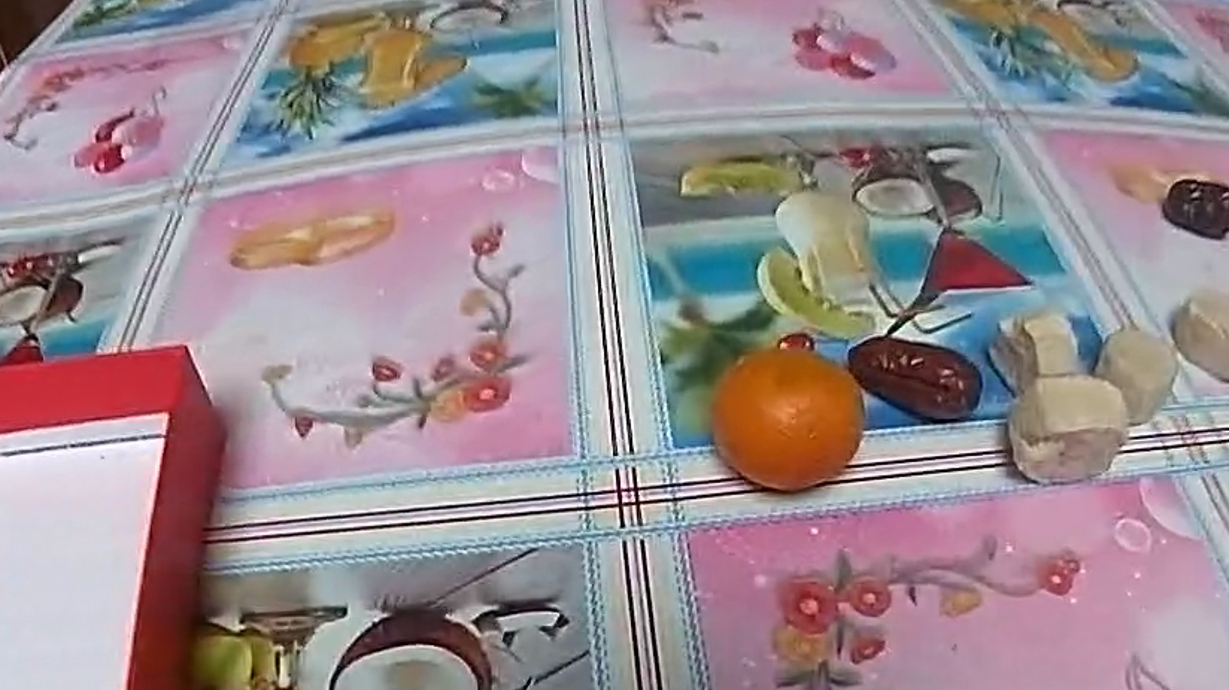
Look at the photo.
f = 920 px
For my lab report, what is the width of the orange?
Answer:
about 0.032 meters
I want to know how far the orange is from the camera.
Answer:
about 0.186 meters
